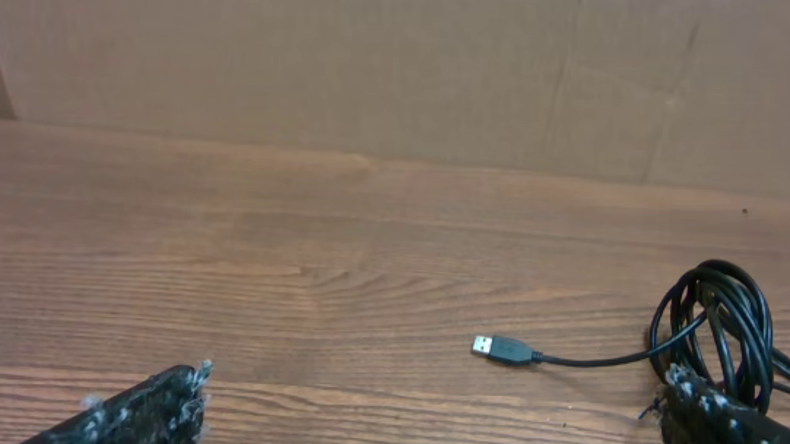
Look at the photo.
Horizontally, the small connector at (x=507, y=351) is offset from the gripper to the right.
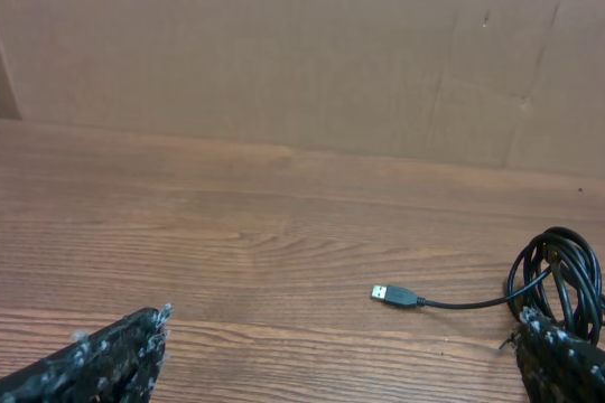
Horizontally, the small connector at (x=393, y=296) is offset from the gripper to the right.
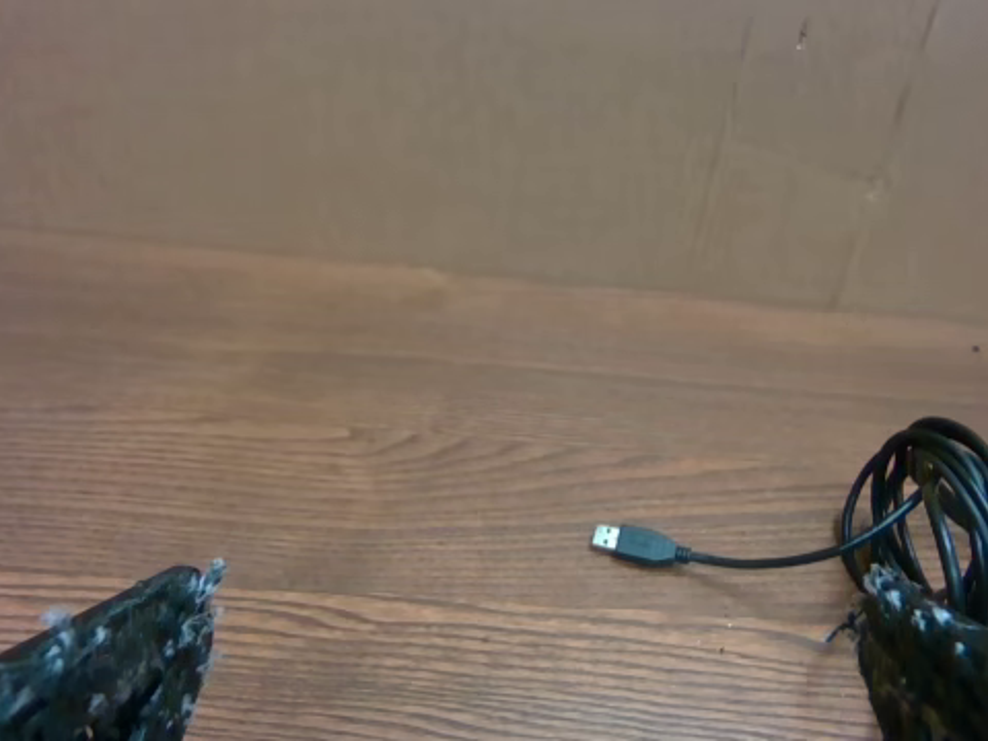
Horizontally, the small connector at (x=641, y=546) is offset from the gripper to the right.
